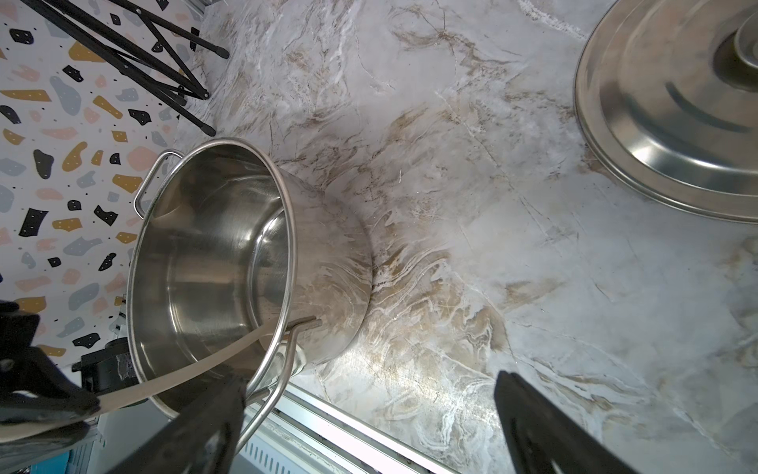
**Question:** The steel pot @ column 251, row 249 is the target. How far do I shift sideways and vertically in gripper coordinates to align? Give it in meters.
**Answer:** You'd move 0.206 m to the left and 0.128 m down.

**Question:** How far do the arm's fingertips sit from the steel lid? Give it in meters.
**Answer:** It measures 0.364 m.

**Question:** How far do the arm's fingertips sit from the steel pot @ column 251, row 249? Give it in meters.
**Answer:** It measures 0.402 m.

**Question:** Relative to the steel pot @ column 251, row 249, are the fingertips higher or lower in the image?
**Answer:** In the image, the fingertips appear lower than the steel pot @ column 251, row 249.

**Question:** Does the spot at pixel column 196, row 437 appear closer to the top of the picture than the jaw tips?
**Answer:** No.

